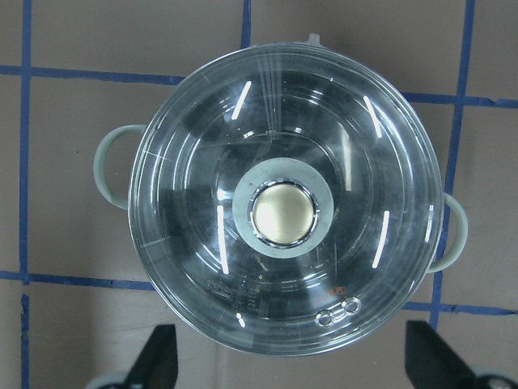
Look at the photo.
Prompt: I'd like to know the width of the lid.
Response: 243 millimetres

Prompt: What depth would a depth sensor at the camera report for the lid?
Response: 232 millimetres

